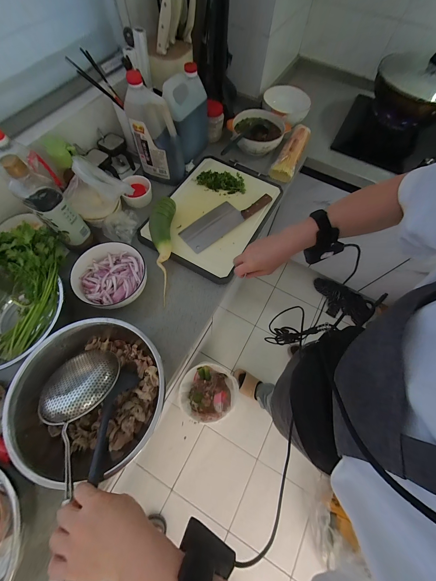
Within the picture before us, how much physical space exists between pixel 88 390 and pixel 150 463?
2.950 ft

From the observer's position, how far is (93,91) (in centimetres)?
56.7

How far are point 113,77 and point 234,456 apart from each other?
1528 millimetres

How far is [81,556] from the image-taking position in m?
0.249

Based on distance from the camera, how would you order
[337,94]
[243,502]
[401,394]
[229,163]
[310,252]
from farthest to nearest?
[243,502], [337,94], [229,163], [310,252], [401,394]

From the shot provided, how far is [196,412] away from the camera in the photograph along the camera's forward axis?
1028mm

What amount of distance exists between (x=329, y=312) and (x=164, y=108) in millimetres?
1303

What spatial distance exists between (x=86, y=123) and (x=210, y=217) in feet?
1.428

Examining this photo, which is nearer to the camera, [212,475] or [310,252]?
[310,252]

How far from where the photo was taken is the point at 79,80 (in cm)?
54.4

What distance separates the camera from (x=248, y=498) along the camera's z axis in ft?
3.359

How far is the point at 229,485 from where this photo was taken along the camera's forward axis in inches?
41.09

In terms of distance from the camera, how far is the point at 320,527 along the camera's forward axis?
0.921 metres

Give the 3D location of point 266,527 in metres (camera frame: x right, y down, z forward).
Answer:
(0.214, 1.047, 0.972)

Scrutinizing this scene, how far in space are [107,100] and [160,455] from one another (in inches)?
54.72

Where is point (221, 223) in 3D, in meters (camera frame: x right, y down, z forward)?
(0.009, -0.202, 0.663)

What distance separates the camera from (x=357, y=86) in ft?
2.959

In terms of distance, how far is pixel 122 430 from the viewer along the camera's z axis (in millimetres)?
439

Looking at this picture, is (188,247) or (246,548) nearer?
(188,247)

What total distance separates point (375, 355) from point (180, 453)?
1.149m

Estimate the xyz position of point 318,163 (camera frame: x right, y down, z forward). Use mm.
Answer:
(364, -459, 795)

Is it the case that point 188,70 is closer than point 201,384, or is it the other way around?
point 188,70

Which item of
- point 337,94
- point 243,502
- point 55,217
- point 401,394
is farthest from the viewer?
point 243,502
